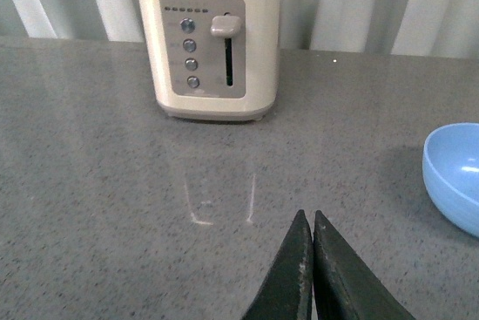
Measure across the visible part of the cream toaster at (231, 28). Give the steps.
Physical span ≈ 14.1 cm
Endpoints: (144, 28), (278, 28)
Apparent span = 278 - 144 = 134 px
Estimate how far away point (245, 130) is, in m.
0.425
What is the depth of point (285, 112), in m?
0.464
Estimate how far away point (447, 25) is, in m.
0.638
